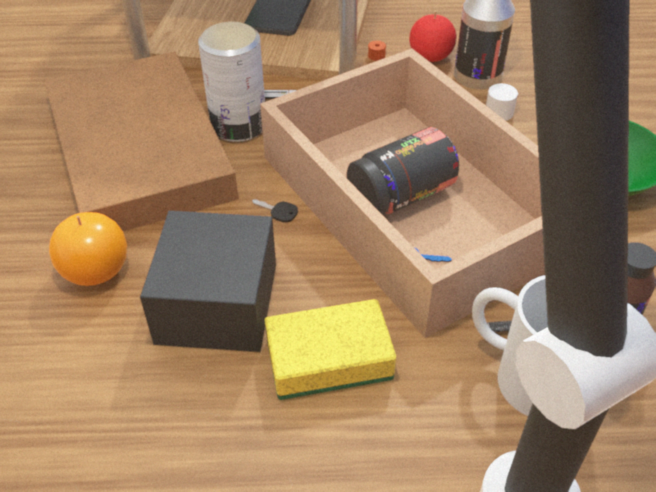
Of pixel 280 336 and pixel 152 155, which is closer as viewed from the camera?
pixel 280 336

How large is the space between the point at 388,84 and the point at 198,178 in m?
0.26

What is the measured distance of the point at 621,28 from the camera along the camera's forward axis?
32.9 centimetres

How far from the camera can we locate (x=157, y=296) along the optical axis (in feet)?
2.10

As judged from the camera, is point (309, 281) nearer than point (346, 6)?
Yes

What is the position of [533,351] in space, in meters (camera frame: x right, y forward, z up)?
(0.115, 0.426, -0.059)

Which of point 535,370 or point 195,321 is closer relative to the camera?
point 535,370

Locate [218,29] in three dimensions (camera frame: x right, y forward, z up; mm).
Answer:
(-119, 829, 235)

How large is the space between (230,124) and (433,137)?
23.5 centimetres

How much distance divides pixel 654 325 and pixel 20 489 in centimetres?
56.2

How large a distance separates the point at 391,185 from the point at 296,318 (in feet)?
0.58

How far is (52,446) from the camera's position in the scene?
62.0 cm

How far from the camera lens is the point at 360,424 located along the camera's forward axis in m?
0.63

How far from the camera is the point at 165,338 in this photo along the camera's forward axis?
0.68 m

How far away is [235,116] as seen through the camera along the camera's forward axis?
857 mm

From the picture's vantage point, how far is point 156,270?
659 mm

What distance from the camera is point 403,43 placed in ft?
3.39
